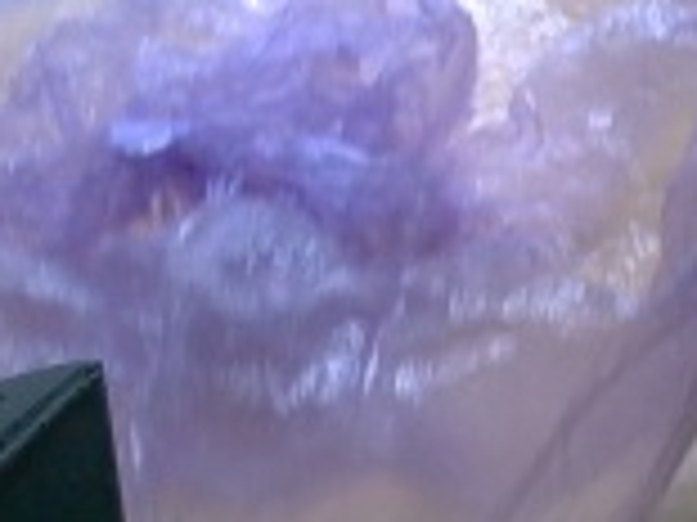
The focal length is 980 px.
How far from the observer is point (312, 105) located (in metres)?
0.24

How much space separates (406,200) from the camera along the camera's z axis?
24.2 cm

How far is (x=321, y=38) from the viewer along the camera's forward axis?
243 millimetres

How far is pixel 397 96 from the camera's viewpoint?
0.800ft

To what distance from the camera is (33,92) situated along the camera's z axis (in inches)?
10.41

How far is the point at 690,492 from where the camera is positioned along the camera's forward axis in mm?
231

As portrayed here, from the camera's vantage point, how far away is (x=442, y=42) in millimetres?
247
